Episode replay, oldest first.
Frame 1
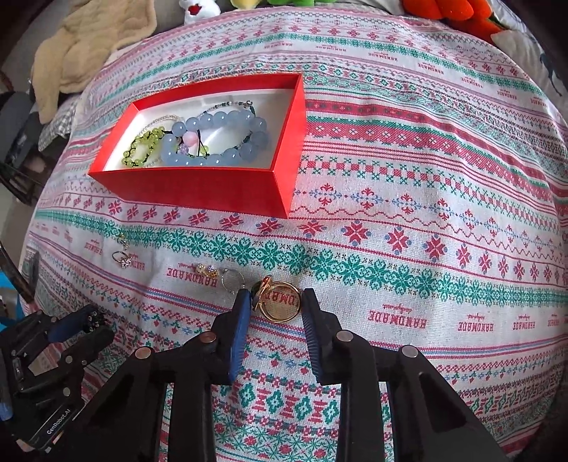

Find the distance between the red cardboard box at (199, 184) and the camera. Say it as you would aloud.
One hundred twenty-nine millimetres.
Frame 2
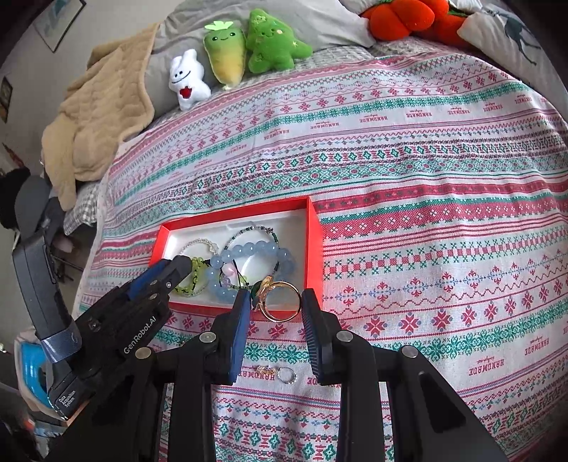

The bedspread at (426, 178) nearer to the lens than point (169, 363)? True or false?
False.
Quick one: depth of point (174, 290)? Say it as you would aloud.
Two hundred eight millimetres.
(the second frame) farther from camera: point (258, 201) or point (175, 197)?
Point (175, 197).
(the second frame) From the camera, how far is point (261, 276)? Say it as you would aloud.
One hundred eighty-six millimetres.
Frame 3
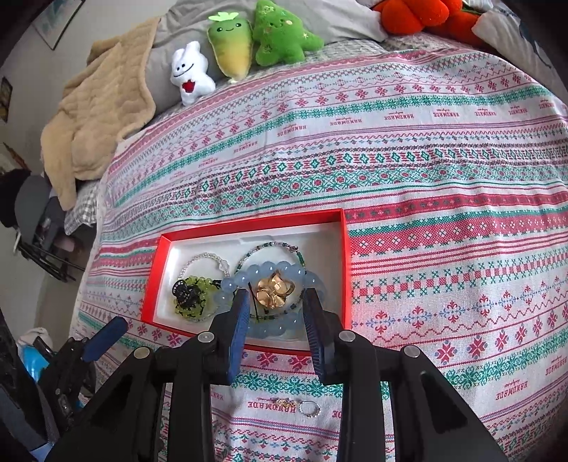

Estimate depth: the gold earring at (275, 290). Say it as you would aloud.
One hundred forty-nine millimetres.
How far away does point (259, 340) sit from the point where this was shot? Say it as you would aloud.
One hundred thirty-eight millimetres.
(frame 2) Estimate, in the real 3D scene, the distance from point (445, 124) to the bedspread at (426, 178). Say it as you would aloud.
One hundred twenty-two millimetres.
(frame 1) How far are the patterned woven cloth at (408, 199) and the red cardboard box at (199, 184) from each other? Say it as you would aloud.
One hundred forty-seven millimetres.
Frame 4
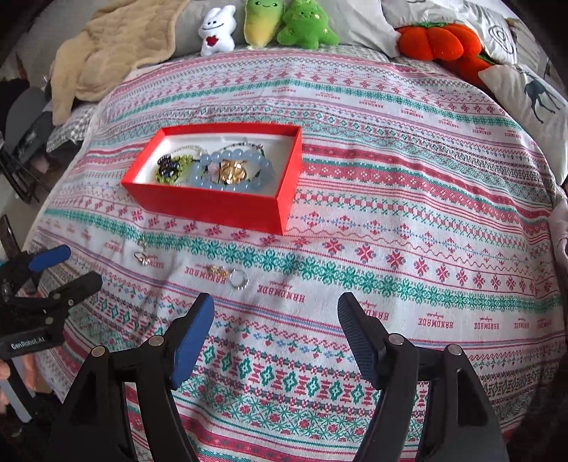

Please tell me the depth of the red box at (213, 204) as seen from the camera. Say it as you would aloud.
One hundred eighty-six millimetres.
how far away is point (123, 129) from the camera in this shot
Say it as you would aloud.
Three hundred twenty-nine millimetres.
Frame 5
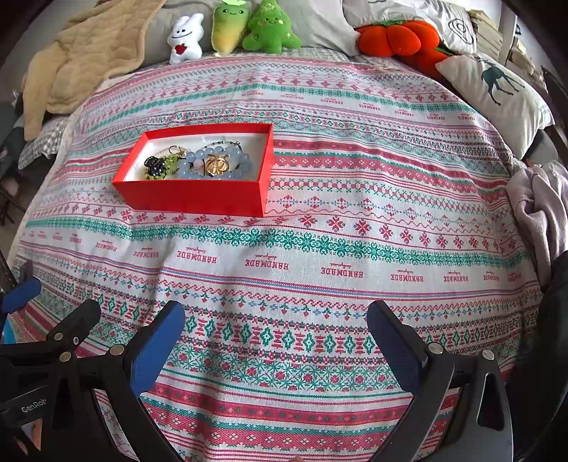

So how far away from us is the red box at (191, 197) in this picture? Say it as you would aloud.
Two hundred sixteen millimetres.
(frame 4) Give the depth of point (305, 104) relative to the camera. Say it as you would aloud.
Two hundred eighty-five millimetres.
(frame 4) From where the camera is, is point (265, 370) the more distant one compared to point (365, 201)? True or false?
False.
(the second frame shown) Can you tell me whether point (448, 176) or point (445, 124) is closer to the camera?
Point (448, 176).
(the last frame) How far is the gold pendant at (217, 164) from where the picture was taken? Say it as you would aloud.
Two hundred twenty millimetres.
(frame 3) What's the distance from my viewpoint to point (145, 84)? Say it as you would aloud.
Four hundred eighty-seven millimetres.
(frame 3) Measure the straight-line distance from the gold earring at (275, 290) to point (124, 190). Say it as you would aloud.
Five hundred nine millimetres.
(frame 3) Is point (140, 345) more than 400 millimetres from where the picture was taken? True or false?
False.
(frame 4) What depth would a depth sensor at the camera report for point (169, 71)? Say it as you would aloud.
Three hundred seventy-nine millimetres.
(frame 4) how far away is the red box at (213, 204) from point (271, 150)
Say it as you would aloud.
Seventy-nine millimetres.
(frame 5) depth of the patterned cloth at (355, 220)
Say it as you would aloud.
Two hundred twenty-one millimetres.
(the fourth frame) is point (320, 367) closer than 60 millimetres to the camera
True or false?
False.
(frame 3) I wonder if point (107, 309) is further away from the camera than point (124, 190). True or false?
False.
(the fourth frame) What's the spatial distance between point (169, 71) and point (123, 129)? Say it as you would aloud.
Two hundred eight millimetres.
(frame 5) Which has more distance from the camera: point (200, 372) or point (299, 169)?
Point (299, 169).
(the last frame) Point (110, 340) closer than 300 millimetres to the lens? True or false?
True.
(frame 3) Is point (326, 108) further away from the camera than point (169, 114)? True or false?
False.
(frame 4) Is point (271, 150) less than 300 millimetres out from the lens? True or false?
True.
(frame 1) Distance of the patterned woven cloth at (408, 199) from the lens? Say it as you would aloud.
One hundred thirty-nine millimetres.
